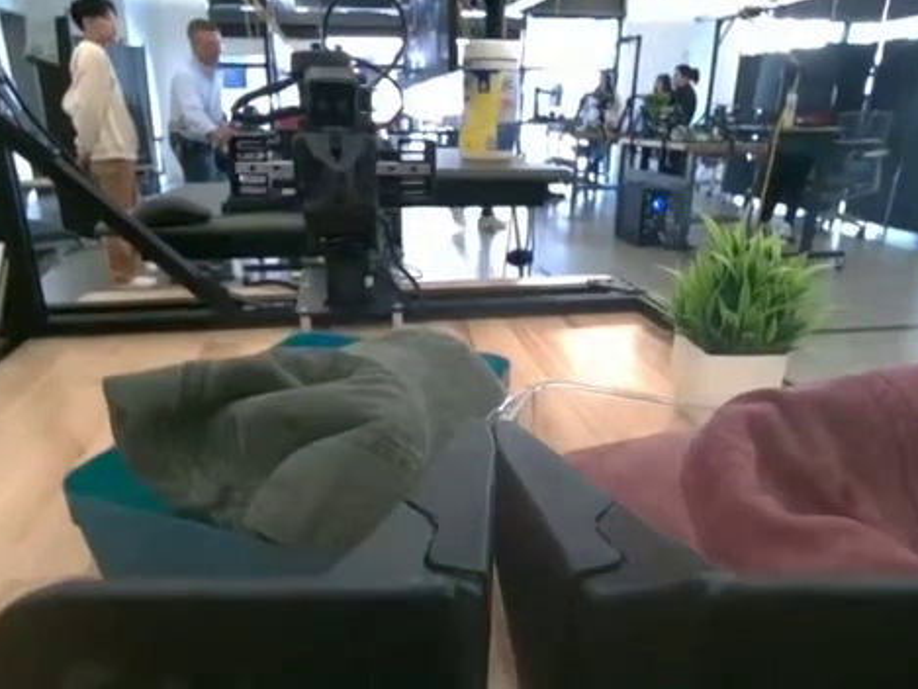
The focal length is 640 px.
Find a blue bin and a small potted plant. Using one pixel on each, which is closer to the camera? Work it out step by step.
Blue bin: at (149, 543), depth ≈ 28.8 cm
Small potted plant: at (744, 310), depth ≈ 47.4 cm
Depths: 28.8 < 47.4
Closer: blue bin
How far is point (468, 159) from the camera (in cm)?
118.7
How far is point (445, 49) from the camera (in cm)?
116.9
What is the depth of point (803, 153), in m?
4.522
